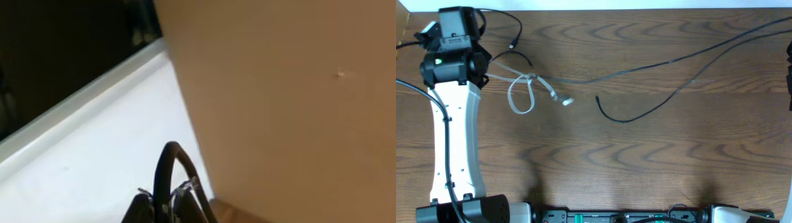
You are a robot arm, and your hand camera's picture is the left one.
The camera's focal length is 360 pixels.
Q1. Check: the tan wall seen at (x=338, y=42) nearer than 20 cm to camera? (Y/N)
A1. N

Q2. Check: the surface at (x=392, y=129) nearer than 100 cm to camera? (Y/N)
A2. Y

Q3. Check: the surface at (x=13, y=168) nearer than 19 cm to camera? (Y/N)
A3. N

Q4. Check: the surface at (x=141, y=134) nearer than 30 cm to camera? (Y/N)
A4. N

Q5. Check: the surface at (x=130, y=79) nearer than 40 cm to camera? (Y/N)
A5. N

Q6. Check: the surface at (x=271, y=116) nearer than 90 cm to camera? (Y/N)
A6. Y

